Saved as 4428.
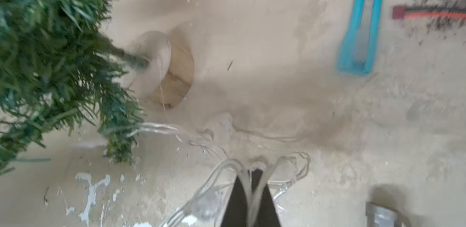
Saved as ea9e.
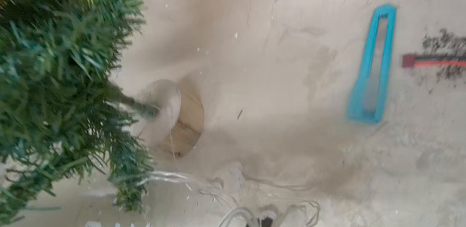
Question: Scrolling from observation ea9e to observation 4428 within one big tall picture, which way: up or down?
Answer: Down.

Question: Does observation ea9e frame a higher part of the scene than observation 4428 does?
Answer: Yes.

